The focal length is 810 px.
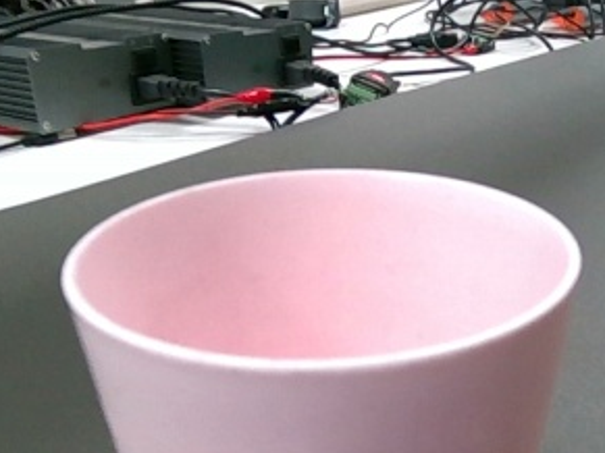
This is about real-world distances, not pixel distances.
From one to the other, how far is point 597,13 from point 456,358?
1.17m

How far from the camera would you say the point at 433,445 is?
0.315ft

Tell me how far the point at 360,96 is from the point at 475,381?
568mm

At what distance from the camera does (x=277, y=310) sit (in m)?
0.15

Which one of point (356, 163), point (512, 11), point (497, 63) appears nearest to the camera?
point (356, 163)

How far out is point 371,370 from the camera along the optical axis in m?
0.09

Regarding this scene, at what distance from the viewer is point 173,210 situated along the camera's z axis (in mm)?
142

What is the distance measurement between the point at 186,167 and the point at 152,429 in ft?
1.26

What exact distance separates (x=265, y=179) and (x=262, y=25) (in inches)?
21.75

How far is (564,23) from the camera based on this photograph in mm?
1124

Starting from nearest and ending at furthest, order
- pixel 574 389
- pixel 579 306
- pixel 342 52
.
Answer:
pixel 574 389, pixel 579 306, pixel 342 52

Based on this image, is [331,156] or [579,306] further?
[331,156]

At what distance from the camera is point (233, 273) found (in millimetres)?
150

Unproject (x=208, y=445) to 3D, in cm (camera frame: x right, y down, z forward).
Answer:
(-1.1, 2.6, 9.8)

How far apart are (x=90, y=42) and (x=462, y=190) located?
508 mm

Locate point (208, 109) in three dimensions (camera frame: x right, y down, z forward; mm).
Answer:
(-65, -83, 607)

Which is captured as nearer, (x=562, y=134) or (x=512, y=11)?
(x=562, y=134)

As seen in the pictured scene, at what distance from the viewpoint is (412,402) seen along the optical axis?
9.2 cm

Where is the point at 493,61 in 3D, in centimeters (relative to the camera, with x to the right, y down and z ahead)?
(20.6, -17.7, 86.2)

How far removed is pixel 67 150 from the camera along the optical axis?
21.90 inches

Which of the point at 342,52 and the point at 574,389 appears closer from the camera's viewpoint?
the point at 574,389

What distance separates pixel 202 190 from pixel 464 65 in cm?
73.5

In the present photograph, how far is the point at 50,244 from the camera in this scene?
36.9 centimetres
